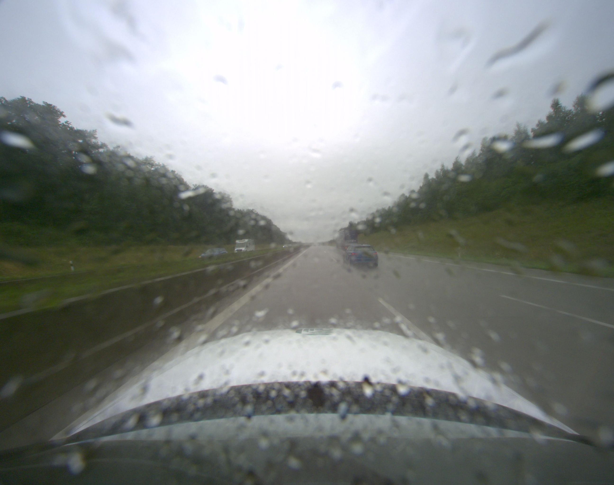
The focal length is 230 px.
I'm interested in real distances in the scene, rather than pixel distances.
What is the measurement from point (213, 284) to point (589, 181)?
101ft

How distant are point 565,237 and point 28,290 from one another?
26.2 metres

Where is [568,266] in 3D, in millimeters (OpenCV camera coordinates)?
(13150, 1292, 11755)

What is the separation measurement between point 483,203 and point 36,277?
145ft

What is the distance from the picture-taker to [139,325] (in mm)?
3518

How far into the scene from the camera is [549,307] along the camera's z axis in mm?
5120

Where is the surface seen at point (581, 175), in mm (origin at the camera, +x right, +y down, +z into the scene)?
(24485, -5849, 20813)

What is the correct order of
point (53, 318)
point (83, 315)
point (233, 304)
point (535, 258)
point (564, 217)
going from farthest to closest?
point (564, 217) > point (535, 258) > point (233, 304) > point (83, 315) > point (53, 318)

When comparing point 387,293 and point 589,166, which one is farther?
point 589,166

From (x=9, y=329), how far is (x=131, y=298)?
1367 mm

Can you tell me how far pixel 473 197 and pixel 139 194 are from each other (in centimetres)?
6515

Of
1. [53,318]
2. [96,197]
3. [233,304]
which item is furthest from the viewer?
[96,197]

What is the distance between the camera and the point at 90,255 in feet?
92.3

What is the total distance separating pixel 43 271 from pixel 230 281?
393 centimetres

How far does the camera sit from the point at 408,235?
49722 millimetres

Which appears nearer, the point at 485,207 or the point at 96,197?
the point at 485,207

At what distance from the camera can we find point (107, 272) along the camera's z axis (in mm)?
5981

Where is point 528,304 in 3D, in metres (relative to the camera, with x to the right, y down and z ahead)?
(5.09, 1.47, 5.37)

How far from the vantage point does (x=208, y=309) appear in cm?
550

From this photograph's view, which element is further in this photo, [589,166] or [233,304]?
[589,166]

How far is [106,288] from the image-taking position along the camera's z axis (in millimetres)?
3353

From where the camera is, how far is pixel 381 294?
6401 mm

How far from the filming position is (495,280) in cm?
875
